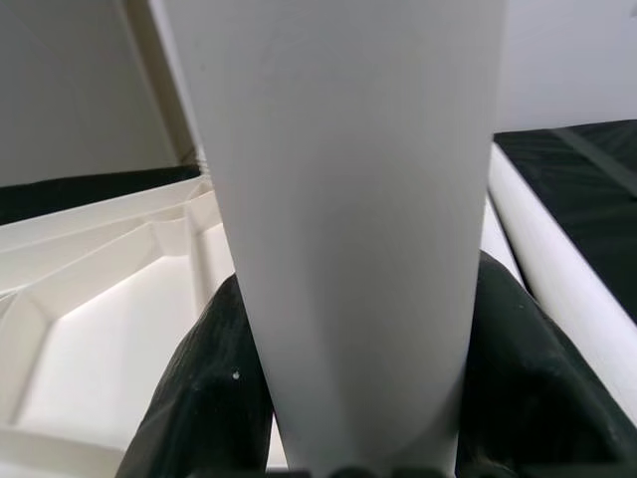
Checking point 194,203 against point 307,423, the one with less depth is point 307,423.
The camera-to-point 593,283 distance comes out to 24.9 cm.
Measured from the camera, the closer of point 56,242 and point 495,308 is point 495,308.
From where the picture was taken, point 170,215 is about 34.4 cm away.
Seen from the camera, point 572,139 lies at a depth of 47.7 cm.
